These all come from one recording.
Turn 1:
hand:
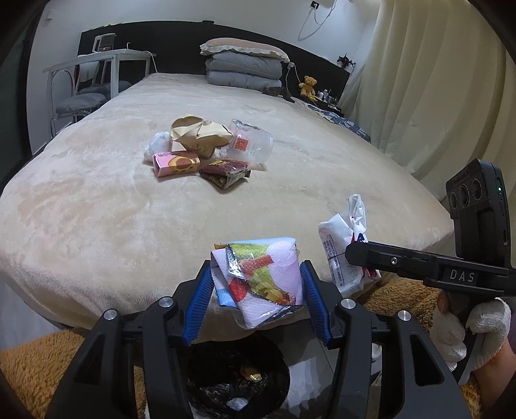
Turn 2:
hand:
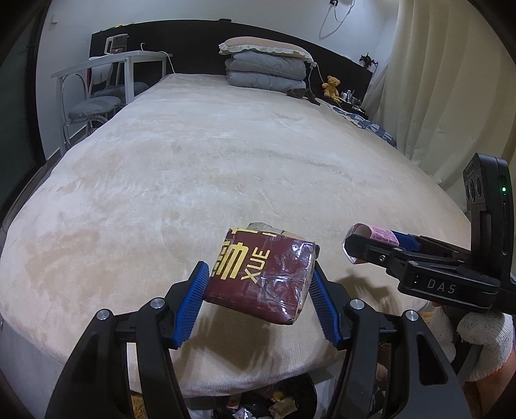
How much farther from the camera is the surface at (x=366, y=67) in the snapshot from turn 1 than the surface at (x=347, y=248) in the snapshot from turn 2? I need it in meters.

1.247 meters

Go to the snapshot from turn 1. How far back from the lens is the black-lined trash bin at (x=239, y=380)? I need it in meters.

0.406 meters

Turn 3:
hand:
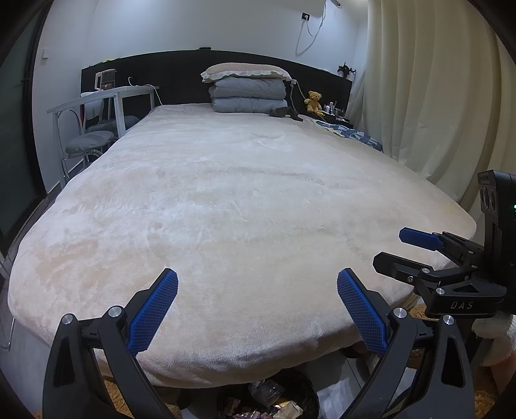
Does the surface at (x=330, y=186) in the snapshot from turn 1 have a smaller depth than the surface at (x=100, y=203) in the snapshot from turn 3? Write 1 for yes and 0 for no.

0

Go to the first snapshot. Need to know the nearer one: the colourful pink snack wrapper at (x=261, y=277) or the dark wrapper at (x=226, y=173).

the colourful pink snack wrapper

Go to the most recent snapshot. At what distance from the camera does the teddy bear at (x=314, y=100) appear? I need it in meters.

1.834 meters

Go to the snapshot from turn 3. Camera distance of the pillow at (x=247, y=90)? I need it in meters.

1.282 meters

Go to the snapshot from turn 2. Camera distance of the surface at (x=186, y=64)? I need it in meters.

1.305 meters

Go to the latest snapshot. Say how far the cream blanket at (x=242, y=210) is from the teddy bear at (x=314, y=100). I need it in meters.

2.045 meters

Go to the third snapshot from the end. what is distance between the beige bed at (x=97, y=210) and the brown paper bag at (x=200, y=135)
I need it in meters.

0.166 meters

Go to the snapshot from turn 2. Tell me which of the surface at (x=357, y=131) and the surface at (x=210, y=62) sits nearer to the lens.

the surface at (x=357, y=131)

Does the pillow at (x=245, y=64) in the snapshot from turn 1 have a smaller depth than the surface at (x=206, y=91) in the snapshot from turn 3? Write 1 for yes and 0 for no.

1

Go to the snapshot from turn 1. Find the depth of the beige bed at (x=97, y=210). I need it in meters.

0.171 meters

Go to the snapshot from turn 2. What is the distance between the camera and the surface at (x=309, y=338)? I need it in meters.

0.164 meters

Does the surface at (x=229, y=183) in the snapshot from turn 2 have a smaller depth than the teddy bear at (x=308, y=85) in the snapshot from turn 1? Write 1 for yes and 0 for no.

1

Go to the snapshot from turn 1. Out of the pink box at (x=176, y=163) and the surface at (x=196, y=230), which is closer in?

the surface at (x=196, y=230)

